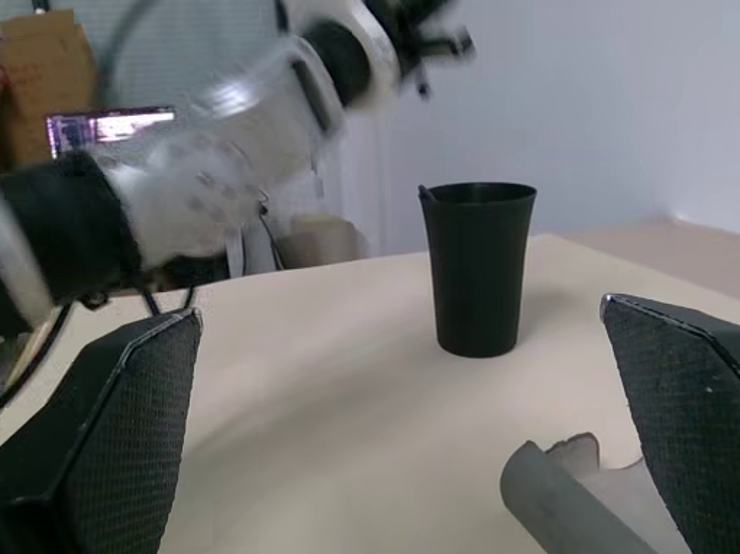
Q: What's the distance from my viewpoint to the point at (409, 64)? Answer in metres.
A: 0.322
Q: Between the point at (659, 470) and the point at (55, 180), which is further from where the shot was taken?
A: point at (55, 180)
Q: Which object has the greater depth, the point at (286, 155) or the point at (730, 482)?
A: point at (286, 155)
